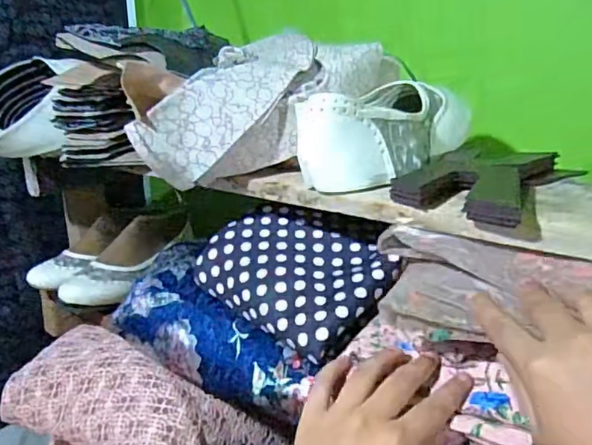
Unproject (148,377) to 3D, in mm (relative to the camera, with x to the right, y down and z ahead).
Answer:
(-154, 161, 560)

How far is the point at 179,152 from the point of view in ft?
1.524

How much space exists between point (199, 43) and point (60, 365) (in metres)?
0.403

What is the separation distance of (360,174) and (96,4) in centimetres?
61.7

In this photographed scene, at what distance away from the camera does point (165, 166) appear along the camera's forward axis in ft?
1.532

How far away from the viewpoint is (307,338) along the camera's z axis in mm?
434

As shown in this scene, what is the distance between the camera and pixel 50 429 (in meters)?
0.568

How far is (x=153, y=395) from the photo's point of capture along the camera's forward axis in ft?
1.770

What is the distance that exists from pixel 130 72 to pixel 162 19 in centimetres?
55.4

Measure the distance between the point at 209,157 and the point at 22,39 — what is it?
0.472 meters

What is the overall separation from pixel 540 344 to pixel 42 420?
0.512 m

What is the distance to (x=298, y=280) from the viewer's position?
473 millimetres

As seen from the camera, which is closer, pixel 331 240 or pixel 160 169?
pixel 160 169

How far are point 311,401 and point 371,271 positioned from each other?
0.471 feet

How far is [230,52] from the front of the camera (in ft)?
1.783

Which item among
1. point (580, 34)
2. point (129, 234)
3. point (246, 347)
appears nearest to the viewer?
point (246, 347)

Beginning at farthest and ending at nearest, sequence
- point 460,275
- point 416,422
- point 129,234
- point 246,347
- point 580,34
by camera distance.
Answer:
1. point 580,34
2. point 129,234
3. point 246,347
4. point 460,275
5. point 416,422

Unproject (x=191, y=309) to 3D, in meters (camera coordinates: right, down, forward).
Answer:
(-0.105, 0.087, 0.539)

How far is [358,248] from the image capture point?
0.505m

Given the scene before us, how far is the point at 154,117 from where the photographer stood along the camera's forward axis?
0.451 metres

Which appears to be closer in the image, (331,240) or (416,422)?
(416,422)

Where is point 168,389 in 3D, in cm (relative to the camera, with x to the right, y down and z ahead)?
(-13.1, 17.1, 54.9)
